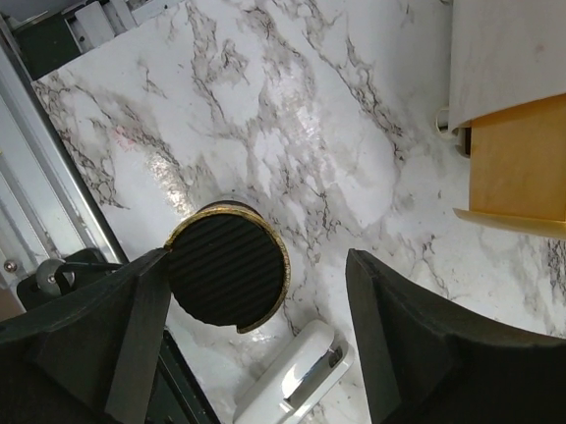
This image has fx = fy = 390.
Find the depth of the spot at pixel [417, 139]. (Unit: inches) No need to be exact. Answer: About 12 in
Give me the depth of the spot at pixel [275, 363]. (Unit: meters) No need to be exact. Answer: About 0.30 m
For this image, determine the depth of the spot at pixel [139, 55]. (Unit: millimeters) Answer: About 286 mm
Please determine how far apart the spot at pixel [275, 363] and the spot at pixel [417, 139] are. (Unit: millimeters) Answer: About 204 mm
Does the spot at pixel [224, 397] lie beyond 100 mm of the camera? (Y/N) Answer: Y
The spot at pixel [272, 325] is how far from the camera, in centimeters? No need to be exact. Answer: About 31 cm
